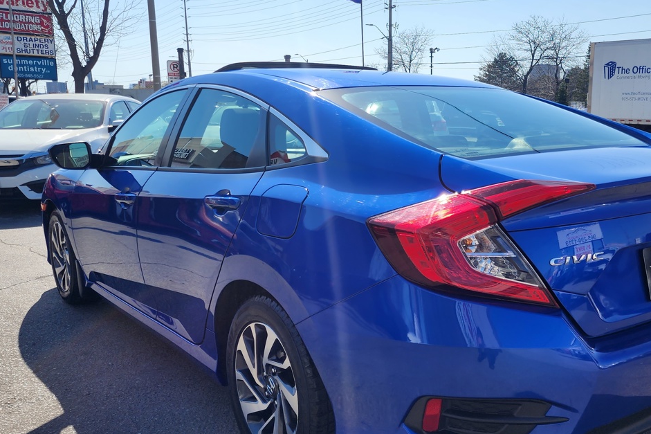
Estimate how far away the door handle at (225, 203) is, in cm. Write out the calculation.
Opposite edges: (204, 202), (241, 201)
Physical size ≈ 12.5 cm
Size in the image = √((241 − 204)² + (202 − 201)²) = 37 px
Focal length ≈ 660 px
Distance from the camera = focal length × physical size / size in the image = 660 × 12.5 / 37 = 223.0 cm
